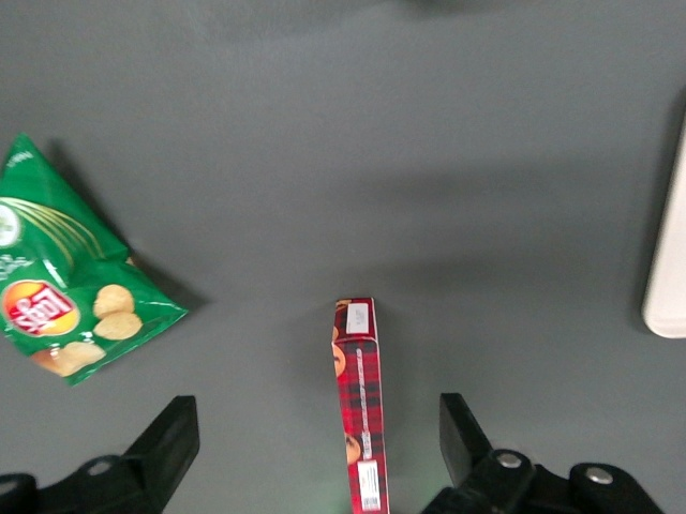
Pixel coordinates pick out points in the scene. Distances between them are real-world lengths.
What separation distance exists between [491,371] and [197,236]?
36.1cm

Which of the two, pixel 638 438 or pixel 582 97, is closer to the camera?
pixel 582 97

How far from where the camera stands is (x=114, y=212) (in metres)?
0.406

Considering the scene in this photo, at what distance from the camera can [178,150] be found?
38.6 cm

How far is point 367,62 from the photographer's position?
0.356 metres

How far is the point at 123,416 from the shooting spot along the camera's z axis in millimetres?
508

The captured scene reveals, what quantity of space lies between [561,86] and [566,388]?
33.8 centimetres

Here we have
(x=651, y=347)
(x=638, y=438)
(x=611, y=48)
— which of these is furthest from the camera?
(x=638, y=438)

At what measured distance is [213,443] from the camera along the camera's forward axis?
0.530m

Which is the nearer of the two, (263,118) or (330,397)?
(263,118)

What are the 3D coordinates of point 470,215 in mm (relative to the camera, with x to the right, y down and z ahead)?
(122, -46, 410)

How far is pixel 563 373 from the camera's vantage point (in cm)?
48.2

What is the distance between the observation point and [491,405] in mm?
506

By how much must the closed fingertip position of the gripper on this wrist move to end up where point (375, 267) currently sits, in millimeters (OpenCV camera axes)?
(43, -48, 270)

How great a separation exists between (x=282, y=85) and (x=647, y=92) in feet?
1.060

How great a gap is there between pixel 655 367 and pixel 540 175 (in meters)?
0.281

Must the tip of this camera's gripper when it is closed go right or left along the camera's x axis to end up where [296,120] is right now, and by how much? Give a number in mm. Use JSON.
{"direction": "left", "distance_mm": 33}

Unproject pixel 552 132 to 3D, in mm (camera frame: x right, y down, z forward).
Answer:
(189, -119, 378)

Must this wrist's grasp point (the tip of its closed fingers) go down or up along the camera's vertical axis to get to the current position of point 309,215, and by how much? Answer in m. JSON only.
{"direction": "up", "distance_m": 0.099}

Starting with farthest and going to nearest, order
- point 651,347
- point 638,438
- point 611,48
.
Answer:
1. point 638,438
2. point 651,347
3. point 611,48

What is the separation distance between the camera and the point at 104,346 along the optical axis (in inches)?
15.51

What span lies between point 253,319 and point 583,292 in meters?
0.358

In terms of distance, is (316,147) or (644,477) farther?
(644,477)

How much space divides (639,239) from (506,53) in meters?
0.233

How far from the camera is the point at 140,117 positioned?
1.227 ft

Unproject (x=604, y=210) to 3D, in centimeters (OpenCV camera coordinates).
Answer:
(25.4, -5.1, 40.7)

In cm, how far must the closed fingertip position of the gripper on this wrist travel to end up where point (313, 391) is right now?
35.1
